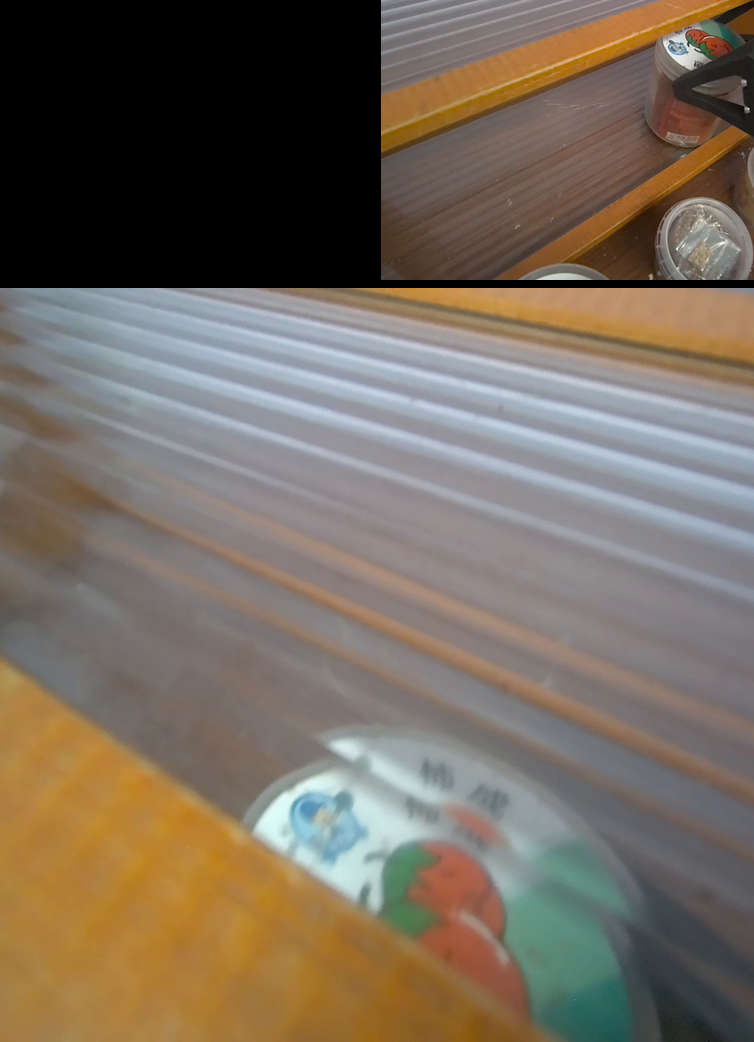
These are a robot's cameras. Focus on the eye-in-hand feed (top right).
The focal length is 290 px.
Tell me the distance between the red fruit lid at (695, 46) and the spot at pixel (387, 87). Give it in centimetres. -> 20.5
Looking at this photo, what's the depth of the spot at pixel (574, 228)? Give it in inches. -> 10.3
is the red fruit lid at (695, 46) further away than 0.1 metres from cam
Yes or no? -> yes
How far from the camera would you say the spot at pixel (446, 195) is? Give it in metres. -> 0.288
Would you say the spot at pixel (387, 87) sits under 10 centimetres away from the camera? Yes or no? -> no
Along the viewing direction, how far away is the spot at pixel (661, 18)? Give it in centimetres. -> 16.3
